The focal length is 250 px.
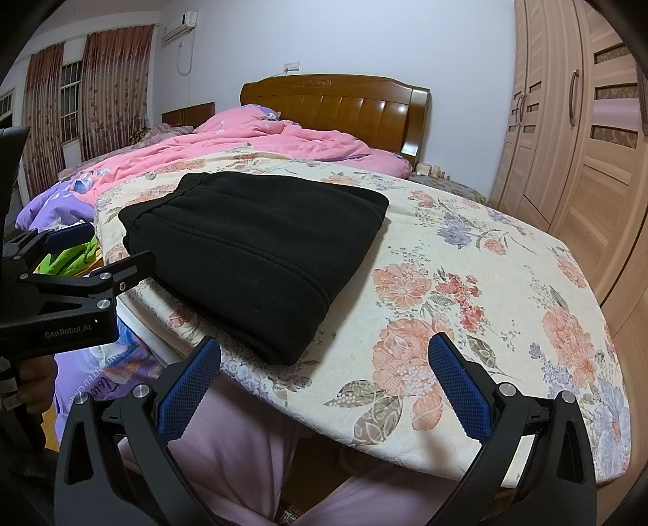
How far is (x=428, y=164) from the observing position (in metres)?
1.654

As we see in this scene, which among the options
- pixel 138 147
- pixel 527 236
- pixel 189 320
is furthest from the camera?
pixel 138 147

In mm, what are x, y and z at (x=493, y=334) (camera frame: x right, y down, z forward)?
(171, 67, 207)

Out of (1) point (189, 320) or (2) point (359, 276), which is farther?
(2) point (359, 276)

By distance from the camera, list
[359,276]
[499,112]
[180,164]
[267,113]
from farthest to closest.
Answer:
[267,113] → [499,112] → [180,164] → [359,276]

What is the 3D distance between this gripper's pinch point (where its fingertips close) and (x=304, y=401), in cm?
6.7

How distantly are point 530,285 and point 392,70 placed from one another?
6.225 feet

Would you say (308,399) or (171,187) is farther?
(171,187)

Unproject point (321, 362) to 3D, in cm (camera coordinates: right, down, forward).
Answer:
(-0.3, 7.3, 18.6)

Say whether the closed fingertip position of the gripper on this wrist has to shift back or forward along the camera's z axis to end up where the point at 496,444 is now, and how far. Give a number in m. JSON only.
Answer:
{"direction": "back", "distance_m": 0.088}

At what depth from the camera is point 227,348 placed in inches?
7.42

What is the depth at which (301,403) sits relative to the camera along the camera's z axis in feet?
0.517

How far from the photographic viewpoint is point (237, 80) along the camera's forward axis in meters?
2.007

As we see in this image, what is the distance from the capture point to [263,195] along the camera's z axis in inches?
11.84

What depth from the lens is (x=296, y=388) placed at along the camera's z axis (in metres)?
0.167

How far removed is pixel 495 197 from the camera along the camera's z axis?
51.70 inches

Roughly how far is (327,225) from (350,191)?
0.130 meters

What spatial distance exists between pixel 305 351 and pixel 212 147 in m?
1.188

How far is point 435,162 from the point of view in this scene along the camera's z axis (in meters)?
1.638

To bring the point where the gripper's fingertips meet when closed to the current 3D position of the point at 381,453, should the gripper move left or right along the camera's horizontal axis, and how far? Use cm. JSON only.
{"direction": "right", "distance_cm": 3.6}

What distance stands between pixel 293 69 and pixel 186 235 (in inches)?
92.25

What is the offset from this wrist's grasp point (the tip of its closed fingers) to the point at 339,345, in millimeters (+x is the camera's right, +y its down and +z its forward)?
(10, 27, 70)

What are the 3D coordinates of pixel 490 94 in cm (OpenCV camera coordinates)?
(115.1, -122.1, 113.4)

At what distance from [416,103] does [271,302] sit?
6.007ft

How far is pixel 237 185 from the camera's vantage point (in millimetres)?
316

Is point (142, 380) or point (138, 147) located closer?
point (142, 380)

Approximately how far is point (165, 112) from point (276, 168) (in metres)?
3.900
